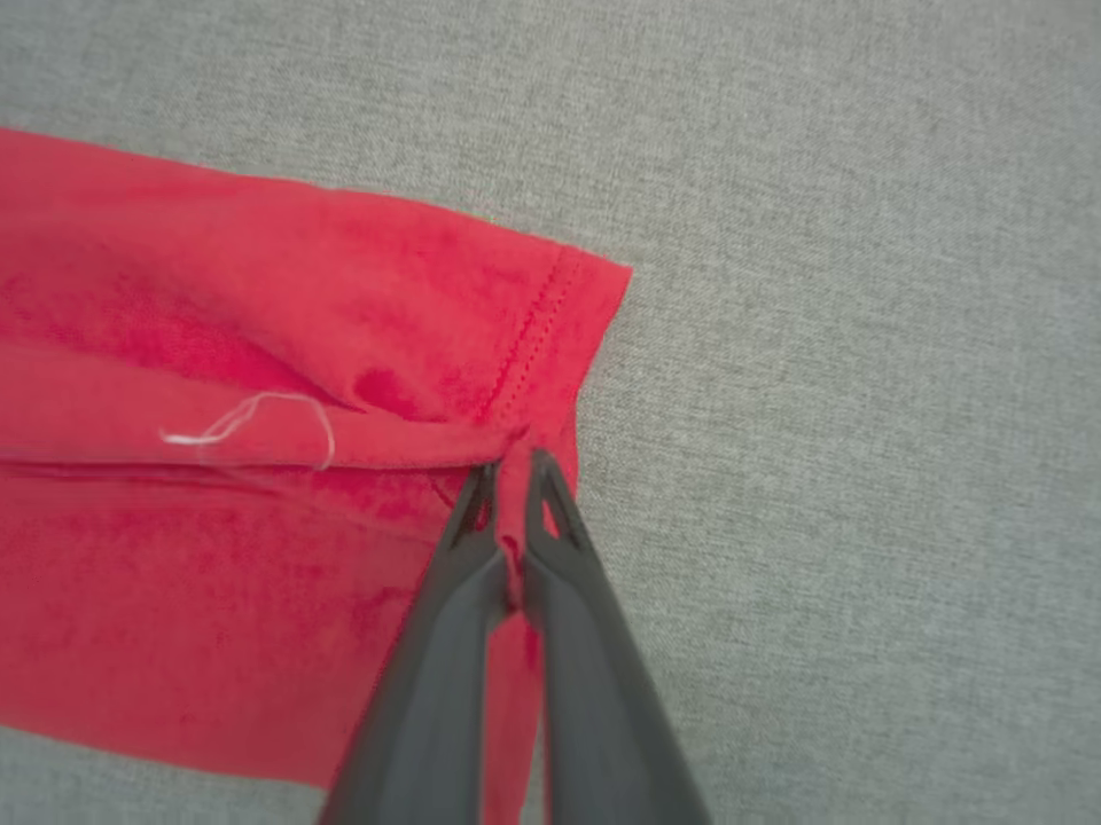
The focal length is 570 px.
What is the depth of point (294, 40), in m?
0.144
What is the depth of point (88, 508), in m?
0.122
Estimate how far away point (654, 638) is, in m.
0.128
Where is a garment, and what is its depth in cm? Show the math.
Location: (57, 571)
Endpoints: (92, 745), (196, 169)
Apparent size = sqrt((196 - 92)^2 + (745 - 169)^2) = 585 px
Real size ≈ 13.2 cm
Distance = focal length * real size / apparent size = 570 * 13.2 / 585 = 12.9 cm
